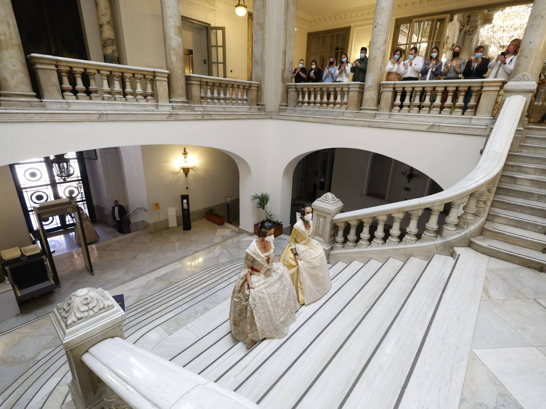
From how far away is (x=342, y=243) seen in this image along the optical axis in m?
5.25

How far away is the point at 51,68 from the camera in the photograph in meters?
4.72

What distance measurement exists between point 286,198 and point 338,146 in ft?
9.81

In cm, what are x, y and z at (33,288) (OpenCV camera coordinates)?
(-541, 190, 635)

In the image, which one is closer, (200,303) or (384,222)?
(384,222)

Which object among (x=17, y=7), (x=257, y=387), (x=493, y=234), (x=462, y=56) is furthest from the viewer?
(x=462, y=56)

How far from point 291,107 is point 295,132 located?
788mm

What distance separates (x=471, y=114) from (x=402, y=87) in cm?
156

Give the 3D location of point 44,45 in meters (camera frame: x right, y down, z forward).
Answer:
(-5.78, -4.03, 7.12)

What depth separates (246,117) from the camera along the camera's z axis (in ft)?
26.6

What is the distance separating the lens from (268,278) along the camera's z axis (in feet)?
12.0

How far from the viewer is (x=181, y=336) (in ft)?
15.0

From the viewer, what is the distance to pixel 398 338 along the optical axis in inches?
96.8

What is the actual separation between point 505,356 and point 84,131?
6647 millimetres

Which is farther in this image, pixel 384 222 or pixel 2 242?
pixel 2 242

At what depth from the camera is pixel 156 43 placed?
872cm

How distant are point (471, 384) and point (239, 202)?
11.7 meters

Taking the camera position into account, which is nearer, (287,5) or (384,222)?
(384,222)

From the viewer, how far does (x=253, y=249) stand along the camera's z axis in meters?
3.50

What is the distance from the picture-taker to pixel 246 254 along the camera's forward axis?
367cm

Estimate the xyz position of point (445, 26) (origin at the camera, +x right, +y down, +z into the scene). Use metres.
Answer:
(5.76, -5.97, 9.05)

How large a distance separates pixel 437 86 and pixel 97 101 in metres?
6.73

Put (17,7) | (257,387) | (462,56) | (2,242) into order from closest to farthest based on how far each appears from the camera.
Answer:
1. (257,387)
2. (17,7)
3. (2,242)
4. (462,56)
